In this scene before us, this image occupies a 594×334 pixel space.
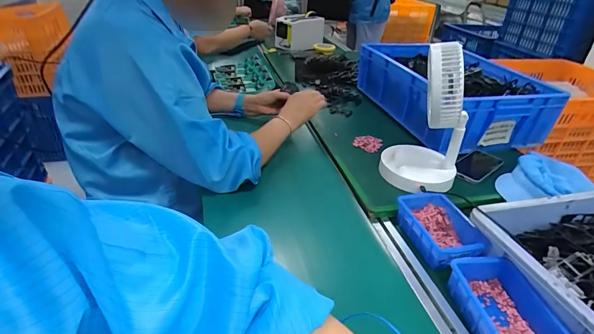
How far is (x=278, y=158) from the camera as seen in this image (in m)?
0.874

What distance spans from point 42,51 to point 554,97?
1684 millimetres

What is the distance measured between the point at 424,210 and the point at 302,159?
32.1cm

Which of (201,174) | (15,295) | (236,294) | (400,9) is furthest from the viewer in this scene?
(400,9)

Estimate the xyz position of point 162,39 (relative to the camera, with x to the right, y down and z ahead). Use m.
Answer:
(-0.230, -0.217, 0.600)

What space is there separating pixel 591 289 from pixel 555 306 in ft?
0.198

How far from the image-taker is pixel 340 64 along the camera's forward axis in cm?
128.6

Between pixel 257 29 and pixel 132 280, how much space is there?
4.750ft

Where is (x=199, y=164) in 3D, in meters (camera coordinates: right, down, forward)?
(-0.180, -0.005, 0.648)

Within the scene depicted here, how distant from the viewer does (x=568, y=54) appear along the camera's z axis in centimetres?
137.4

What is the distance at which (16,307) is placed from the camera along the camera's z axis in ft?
0.551

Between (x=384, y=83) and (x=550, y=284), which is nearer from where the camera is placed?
(x=550, y=284)

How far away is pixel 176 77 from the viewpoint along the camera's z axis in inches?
24.18

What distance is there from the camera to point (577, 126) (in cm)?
112.1

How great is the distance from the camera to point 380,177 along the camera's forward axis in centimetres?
76.8

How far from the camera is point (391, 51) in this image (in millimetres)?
1128

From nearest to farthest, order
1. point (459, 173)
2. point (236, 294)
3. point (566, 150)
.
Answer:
point (236, 294) < point (459, 173) < point (566, 150)

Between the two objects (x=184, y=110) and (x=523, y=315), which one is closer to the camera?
(x=523, y=315)

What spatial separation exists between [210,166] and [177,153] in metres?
0.063

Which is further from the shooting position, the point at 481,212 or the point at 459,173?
the point at 459,173

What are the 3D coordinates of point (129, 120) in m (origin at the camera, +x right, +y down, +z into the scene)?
(-0.299, -0.083, 0.628)

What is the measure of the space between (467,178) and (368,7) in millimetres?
1608

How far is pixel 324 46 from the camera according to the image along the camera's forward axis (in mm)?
1541
